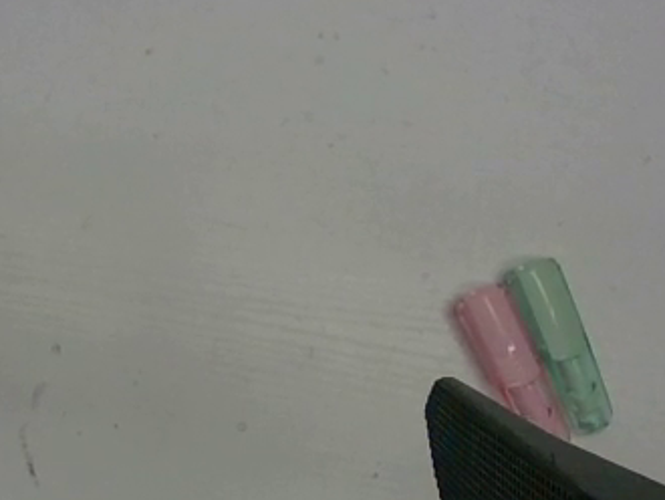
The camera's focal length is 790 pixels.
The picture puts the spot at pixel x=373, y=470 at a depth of 35.6 centimetres.
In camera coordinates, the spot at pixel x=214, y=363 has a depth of 35.5 centimetres.
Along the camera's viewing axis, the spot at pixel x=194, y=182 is 37.5 centimetres out.
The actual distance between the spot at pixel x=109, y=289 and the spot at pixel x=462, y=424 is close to 25.6 centimetres.
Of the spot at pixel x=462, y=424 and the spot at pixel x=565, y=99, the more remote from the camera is the spot at pixel x=565, y=99.
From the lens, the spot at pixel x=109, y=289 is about 35.4 centimetres away.
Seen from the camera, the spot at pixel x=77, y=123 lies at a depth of 37.1 centimetres.
